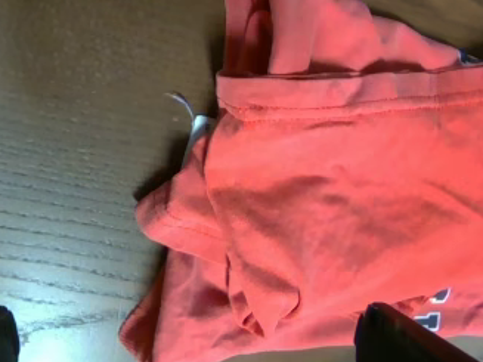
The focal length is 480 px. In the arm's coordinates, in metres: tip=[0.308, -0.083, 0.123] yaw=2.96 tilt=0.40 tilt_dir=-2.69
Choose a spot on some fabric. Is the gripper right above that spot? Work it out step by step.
Fabric: at (412, 181)
Where the gripper would land: (91, 170)
Gap right in the picture ≈ 0.166 m
Gap up in the picture ≈ -0.012 m
Picture right, in the arm's axes = (cos(yaw), sin(yaw)) = (cos(2.96), sin(2.96)) = (-0.984, 0.181)
Picture up, in the arm's axes = (-sin(yaw), cos(yaw)) = (-0.181, -0.984)
Move = gap right × picture right + gap up × picture up = 0.166 × (-0.984, 0.181) + (-0.012) × (-0.181, -0.984) = (-0.161, 0.042) m
New position = tip + move = (0.308, -0.083) + (-0.161, 0.042) = (0.147, -0.041) m
Distance to move = √((-0.161)² + 0.042²) = 0.166 m
Lined up (within 0.02 m)? 0.166 ≥ 0.02, so no
